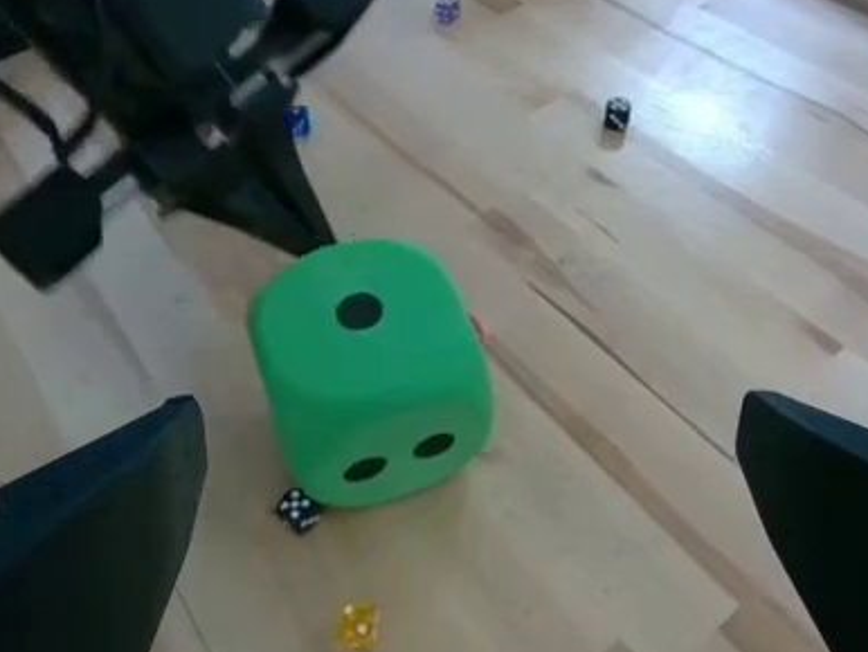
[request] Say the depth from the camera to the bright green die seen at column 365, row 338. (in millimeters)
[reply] 256 millimeters.
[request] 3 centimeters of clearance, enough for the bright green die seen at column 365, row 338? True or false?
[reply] false
